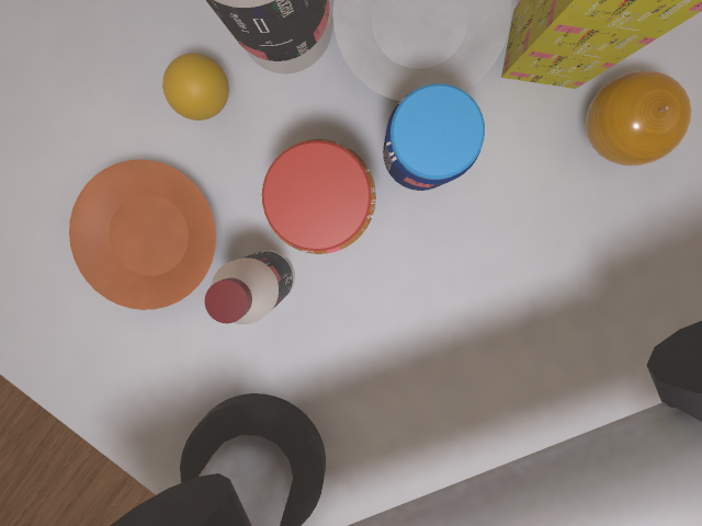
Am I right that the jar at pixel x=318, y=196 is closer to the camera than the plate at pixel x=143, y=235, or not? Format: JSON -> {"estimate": true}
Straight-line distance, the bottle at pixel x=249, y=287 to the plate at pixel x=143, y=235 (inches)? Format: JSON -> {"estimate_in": 7.3}
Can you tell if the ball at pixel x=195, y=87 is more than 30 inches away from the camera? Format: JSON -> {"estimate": false}
